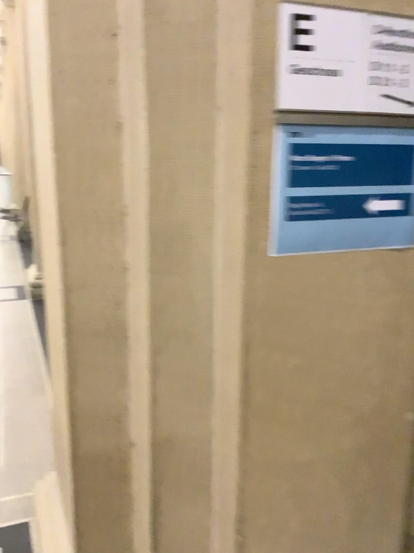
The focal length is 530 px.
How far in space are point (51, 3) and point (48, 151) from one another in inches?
13.1

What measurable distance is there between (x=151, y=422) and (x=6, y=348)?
304 centimetres

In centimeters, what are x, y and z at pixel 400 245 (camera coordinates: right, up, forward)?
(48, 8, 131)

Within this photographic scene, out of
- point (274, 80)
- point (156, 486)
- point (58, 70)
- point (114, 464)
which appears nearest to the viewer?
point (274, 80)

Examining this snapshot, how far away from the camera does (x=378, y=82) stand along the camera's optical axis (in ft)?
3.88

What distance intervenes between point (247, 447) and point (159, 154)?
73 centimetres

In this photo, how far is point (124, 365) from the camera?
4.87ft

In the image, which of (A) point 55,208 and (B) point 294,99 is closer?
(B) point 294,99

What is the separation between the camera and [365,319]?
1.32m

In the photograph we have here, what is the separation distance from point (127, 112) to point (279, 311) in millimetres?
602

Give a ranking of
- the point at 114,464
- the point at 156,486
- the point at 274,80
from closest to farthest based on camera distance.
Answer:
the point at 274,80 → the point at 156,486 → the point at 114,464

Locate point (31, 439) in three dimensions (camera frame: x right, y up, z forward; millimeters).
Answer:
(-959, -891, 2871)

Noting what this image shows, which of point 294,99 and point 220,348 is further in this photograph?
point 220,348

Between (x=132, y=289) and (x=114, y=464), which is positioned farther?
(x=114, y=464)

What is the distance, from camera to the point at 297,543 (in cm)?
140

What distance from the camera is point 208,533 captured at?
1475mm

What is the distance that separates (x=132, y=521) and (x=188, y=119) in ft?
3.86

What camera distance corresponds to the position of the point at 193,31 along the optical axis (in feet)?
3.84

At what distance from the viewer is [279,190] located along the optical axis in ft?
3.78

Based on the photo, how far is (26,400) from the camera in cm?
329

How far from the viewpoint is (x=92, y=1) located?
4.11 ft

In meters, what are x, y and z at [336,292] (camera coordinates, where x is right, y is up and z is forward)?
(0.31, -0.04, 1.27)

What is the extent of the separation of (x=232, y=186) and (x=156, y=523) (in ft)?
3.02
